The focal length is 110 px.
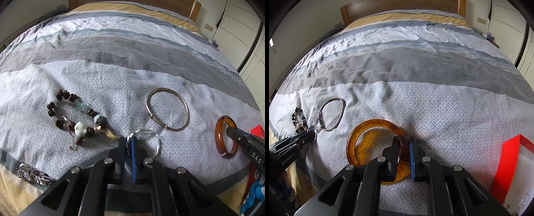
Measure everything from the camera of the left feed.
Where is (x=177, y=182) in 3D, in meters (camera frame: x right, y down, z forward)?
(0.031, 0.049, 0.054)

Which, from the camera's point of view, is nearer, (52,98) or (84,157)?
(84,157)

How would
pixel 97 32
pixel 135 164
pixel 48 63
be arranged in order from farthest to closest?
pixel 97 32
pixel 48 63
pixel 135 164

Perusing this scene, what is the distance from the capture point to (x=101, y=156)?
3.63 inches

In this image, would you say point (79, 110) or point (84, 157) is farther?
point (79, 110)

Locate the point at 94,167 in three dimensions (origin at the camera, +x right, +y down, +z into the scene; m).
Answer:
(-0.027, 0.042, 0.065)

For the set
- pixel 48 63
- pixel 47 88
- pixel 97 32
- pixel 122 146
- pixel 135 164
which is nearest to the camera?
pixel 135 164

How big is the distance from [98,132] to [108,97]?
4.7cm

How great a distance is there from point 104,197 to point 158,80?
167 millimetres

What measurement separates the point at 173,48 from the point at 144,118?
0.264m

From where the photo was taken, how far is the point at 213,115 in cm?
15.0

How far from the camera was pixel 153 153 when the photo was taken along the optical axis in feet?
0.346

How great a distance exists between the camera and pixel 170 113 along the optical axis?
0.138 metres

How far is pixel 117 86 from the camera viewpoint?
14.4 centimetres

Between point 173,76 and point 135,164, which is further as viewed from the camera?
point 173,76

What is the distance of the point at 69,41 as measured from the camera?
21.9 centimetres

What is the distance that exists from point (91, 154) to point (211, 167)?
154mm

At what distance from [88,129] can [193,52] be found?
40.2 cm

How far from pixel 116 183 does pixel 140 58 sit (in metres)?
0.199

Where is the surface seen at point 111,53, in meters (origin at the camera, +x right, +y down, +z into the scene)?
(-0.039, -0.107, 0.186)

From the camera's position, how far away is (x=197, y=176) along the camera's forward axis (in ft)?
0.309

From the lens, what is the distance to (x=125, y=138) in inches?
4.29

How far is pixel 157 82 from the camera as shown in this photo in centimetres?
16.6
